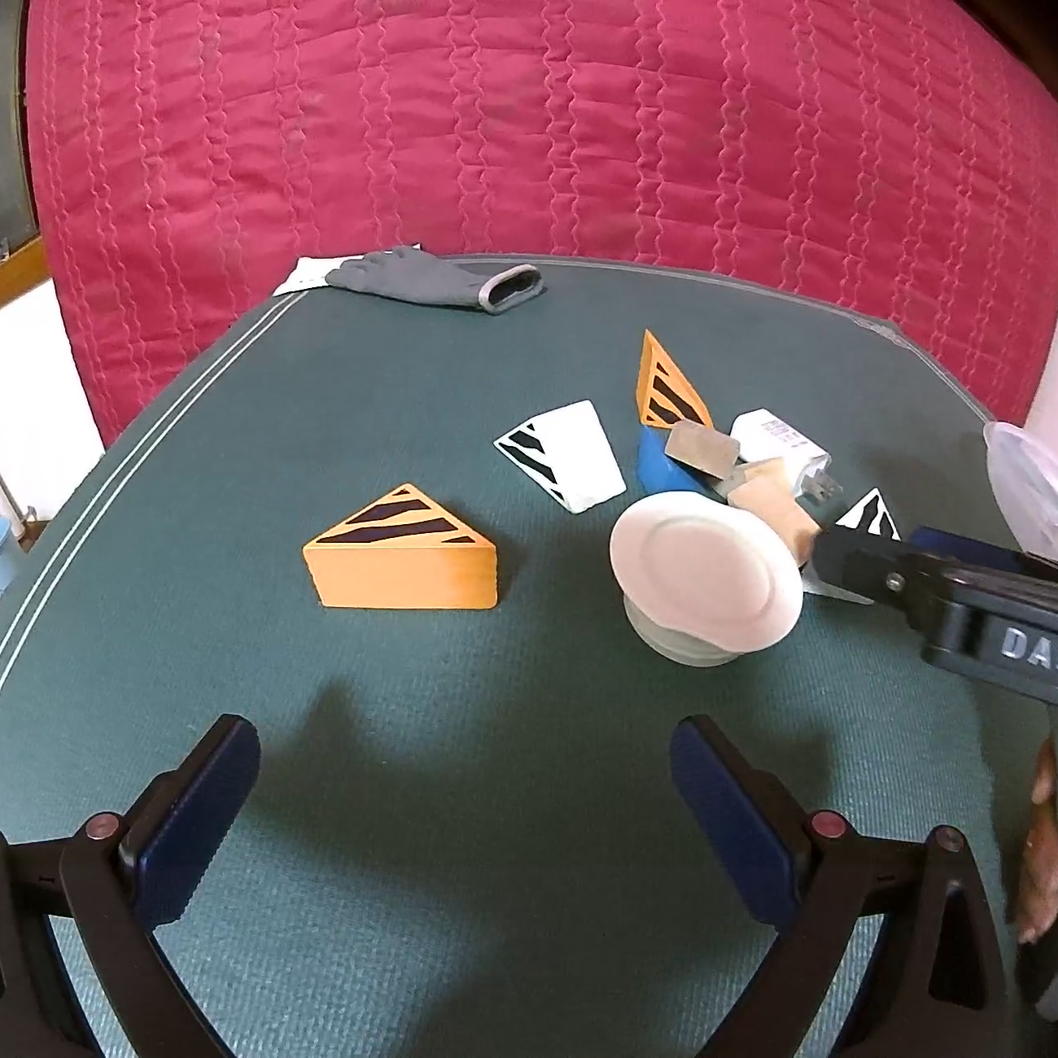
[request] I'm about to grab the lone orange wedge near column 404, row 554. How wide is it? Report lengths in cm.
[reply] Maybe 3.9 cm.
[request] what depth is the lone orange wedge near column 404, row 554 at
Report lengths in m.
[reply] Around 0.144 m.
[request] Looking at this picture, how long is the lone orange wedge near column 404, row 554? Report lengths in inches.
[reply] 2.2 in, roughly.
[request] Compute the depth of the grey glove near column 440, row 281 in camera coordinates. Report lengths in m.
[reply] Depth: 0.354 m.
